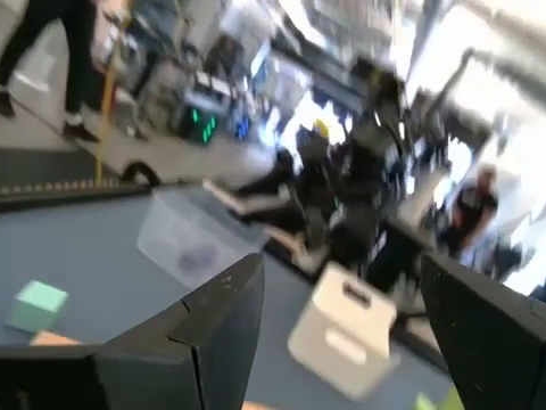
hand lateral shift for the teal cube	left: 23.3 centimeters
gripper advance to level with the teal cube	16.5 centimeters
